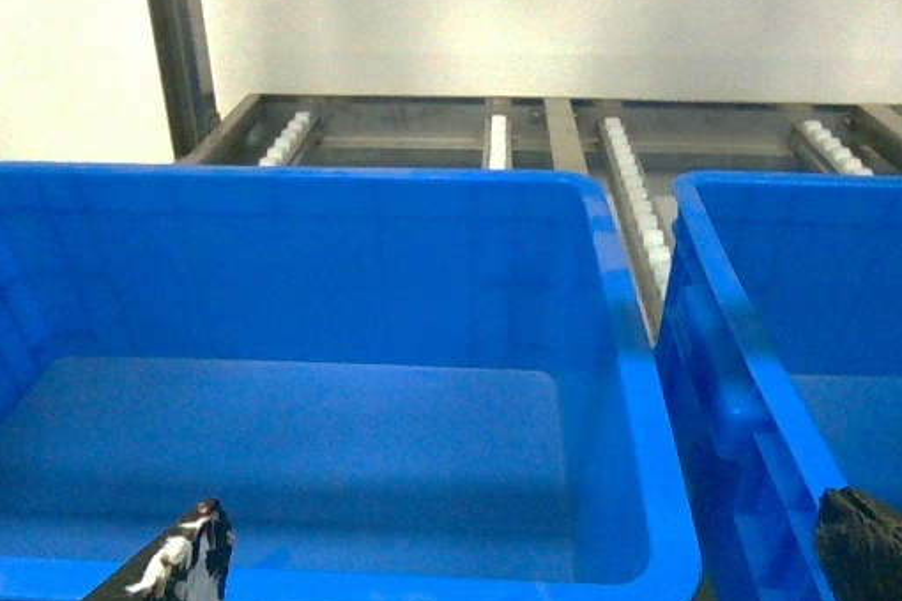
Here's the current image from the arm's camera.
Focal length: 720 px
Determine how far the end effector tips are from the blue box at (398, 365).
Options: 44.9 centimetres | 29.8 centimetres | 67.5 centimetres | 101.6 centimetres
44.9 centimetres
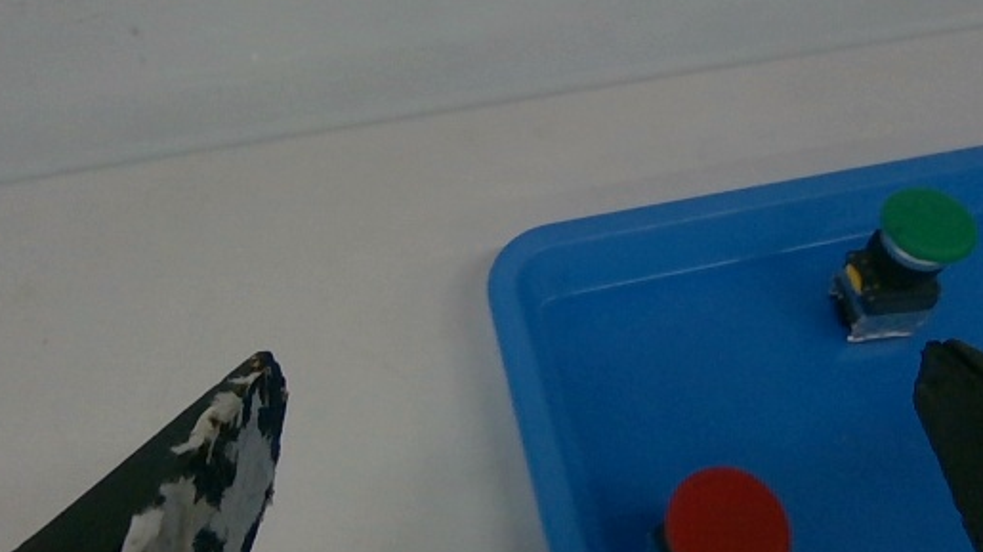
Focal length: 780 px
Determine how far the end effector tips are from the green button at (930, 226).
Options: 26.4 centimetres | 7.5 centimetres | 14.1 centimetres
26.4 centimetres
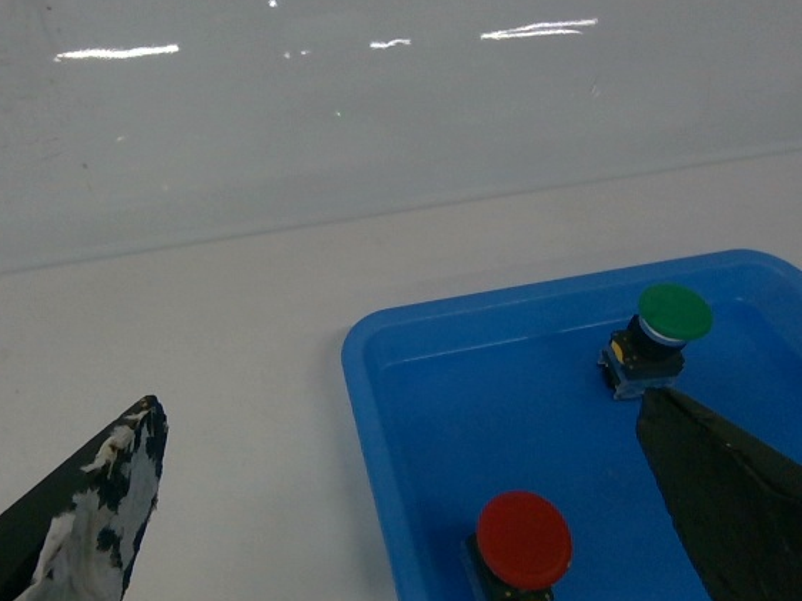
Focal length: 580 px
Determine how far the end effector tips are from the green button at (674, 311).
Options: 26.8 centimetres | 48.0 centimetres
26.8 centimetres
